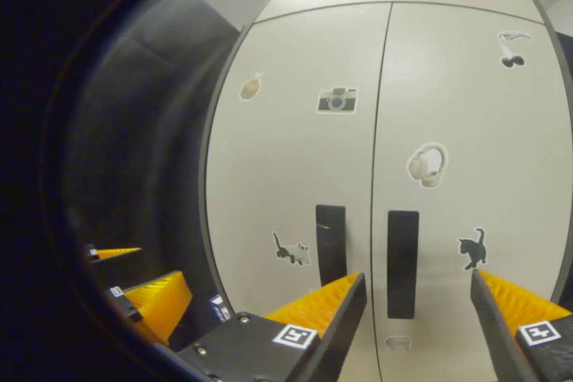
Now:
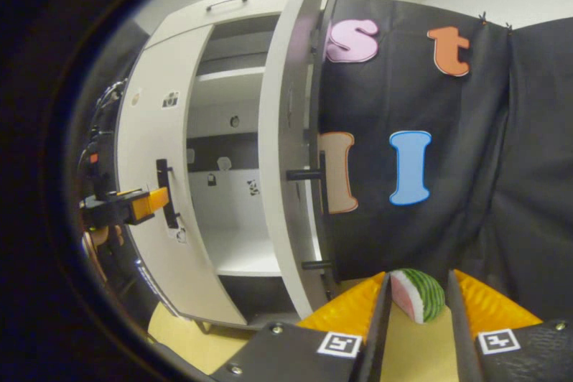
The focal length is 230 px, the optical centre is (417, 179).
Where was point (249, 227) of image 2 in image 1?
hidden
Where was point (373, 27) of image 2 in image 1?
hidden
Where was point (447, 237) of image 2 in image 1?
out of view
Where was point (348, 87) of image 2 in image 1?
hidden
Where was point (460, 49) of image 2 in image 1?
out of view
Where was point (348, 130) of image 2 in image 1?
hidden
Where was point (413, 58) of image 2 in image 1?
hidden
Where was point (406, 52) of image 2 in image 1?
hidden
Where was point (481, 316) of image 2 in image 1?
on the gripper
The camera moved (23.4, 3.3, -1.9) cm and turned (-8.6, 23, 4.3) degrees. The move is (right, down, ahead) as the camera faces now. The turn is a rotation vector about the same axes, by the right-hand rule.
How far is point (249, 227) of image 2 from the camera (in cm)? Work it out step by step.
In image 1: hidden, so can't triangulate
Depth: about 52.2 cm
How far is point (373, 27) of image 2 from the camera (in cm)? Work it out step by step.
In image 1: hidden, so can't triangulate
Depth: about 63.0 cm
